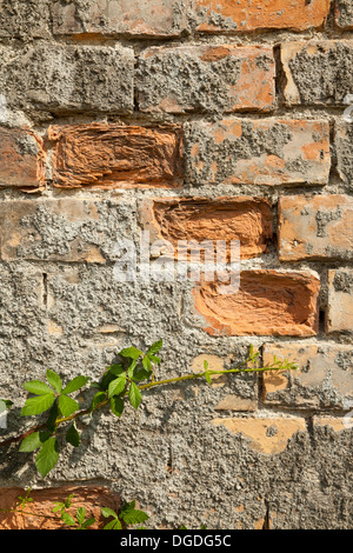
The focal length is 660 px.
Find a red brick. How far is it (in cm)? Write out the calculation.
Location: (258, 152)
Edges: (185, 150), (328, 152)
Apparent size = √((328 - 185)² + (152 - 150)²) = 143 px
Physical size ≈ 13.7 cm
Depth = focal length · physical size / apparent size = 660 · 13.7 / 143 = 63.2 cm
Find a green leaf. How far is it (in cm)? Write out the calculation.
Location: (47, 457)
Edges: (41, 475), (54, 437)
Apparent size = √((54 - 41)² + (475 - 437)²) = 40 px
Physical size ≈ 3.8 cm
Depth = focal length · physical size / apparent size = 660 · 3.8 / 40 = 62.7 cm
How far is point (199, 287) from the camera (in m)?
0.630
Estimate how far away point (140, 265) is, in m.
0.628
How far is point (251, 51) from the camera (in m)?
0.621
